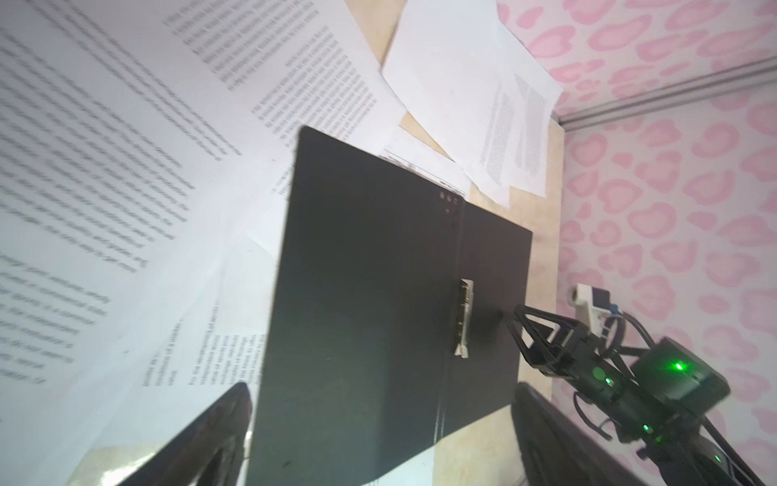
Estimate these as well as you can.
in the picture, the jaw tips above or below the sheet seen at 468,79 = below
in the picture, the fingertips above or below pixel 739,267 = below
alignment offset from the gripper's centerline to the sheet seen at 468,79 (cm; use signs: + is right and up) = [13, 11]
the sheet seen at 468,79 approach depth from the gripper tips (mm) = 382
